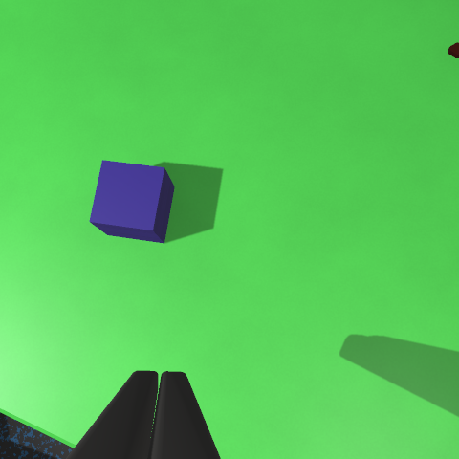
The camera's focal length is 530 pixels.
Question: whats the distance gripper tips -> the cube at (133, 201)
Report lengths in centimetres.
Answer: 8.1 centimetres

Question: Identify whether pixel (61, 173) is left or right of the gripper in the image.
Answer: left

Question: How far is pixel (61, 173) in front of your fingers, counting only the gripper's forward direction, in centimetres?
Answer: 10.6 centimetres

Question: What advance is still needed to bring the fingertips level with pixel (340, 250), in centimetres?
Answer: 7.8 centimetres

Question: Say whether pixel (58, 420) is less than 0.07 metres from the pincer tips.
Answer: no

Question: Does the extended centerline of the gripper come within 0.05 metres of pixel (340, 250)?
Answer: no

